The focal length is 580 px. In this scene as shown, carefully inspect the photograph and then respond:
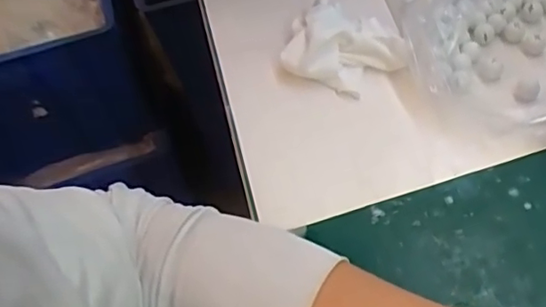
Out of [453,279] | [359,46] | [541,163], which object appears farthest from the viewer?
[359,46]

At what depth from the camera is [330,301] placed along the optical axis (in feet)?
0.934

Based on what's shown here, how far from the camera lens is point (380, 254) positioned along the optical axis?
1.159 feet

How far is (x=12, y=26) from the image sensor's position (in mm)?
1035

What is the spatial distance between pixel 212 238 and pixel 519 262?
179 mm

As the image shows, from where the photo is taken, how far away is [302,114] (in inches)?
17.14

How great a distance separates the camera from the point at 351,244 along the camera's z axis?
14.23 inches

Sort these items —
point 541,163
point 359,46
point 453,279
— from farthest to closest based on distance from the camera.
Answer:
1. point 359,46
2. point 541,163
3. point 453,279

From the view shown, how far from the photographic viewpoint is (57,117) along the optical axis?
109.0 centimetres

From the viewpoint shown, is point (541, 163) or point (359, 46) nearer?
point (541, 163)

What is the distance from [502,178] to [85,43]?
2.451 ft

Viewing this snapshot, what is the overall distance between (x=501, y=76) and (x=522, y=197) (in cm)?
10.6

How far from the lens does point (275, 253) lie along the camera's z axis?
0.311 m

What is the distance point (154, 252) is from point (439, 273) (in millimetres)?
160

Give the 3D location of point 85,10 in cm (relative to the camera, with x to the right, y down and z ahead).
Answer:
(-32.0, -25.3, 108.4)

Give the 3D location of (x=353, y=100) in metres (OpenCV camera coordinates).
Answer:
(0.061, -0.040, 0.428)

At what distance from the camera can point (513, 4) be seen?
0.453m

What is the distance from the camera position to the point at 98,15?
1.095 meters

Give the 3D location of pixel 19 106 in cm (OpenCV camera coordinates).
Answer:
(-41.0, -8.1, 105.5)

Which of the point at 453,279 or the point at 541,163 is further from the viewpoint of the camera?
the point at 541,163

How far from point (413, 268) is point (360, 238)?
0.038m

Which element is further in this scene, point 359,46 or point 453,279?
point 359,46

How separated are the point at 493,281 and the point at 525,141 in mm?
102
